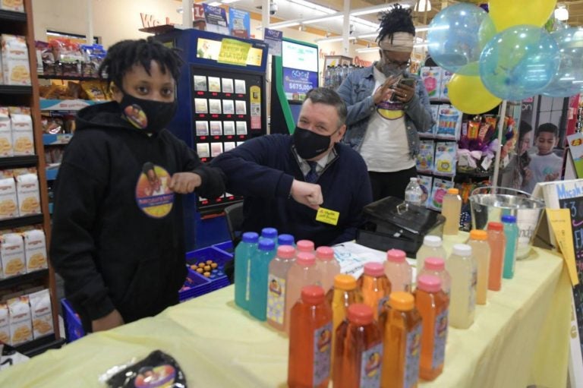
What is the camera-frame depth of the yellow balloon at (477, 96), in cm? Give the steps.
Edges: (449, 99), (501, 99)
Real size across the line of sight: about 37.8 cm
Size in pixels = 501 - 449 = 52 px
Focal length: about 420 px
Distance = focal length * real size / size in pixels = 420 * 37.8 / 52 = 305.3 cm
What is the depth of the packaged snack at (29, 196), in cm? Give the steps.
Edges: (26, 173), (30, 215)
Real size across the line of sight: about 27.0 cm
Size in pixels = sqrt((30 - 26)^2 + (215 - 173)^2) = 42 px
Distance = focal length * real size / size in pixels = 420 * 27.0 / 42 = 270.0 cm
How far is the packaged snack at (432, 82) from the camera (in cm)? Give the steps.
Edges: (430, 66), (430, 98)
Real size across the line of sight: about 34.4 cm
Size in pixels = 98 - 66 = 32 px
Distance = focal length * real size / size in pixels = 420 * 34.4 / 32 = 451.5 cm
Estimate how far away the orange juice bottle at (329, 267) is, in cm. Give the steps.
Edges: (320, 246), (330, 290)
Real size across the line of sight: about 12.8 cm
Size in pixels = sqrt((330 - 320)^2 + (290 - 246)^2) = 45 px
Distance = focal length * real size / size in pixels = 420 * 12.8 / 45 = 119.5 cm
